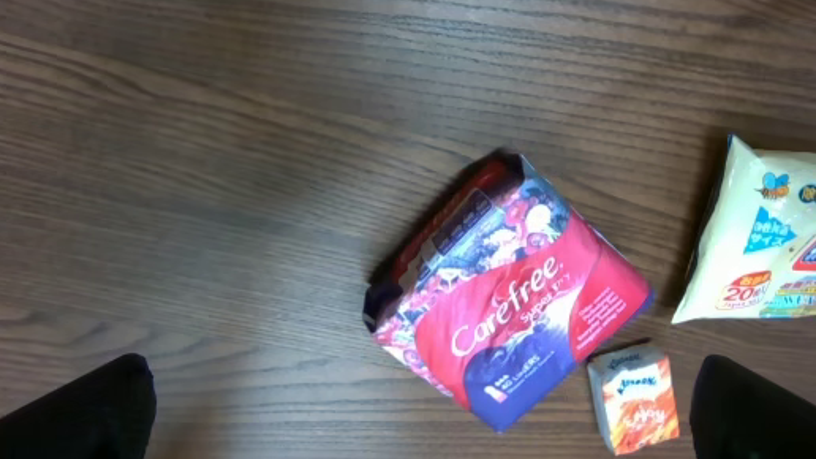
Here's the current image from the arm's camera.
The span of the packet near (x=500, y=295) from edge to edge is 0.126 m.
